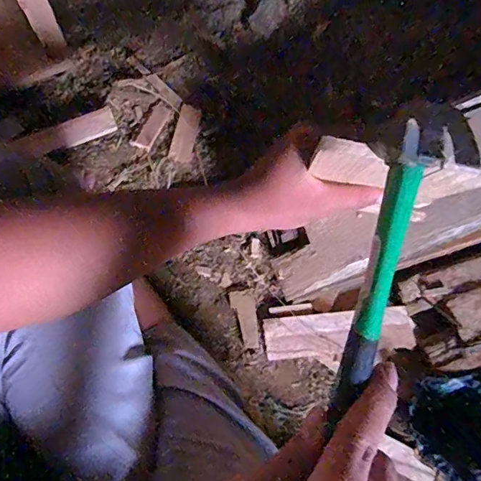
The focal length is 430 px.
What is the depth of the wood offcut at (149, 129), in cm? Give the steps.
Edge pixels: (167, 106), (138, 148)
Physical size ~ 7.9 cm
Size in the image = sqrt((167 - 138)**2 + (148 - 106)**2) = 51 px
Depth = focal length * physical size / size in the image = 430 * 7.9 / 51 = 66.6 cm
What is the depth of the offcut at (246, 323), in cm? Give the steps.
Edge pixels: (240, 290), (253, 350)
Physical size ~ 8.4 cm
Size in the image = sqrt((253 - 240)**2 + (350 - 290)**2) = 61 px
Depth = focal length * physical size / size in the image = 430 * 8.4 / 61 = 59.2 cm
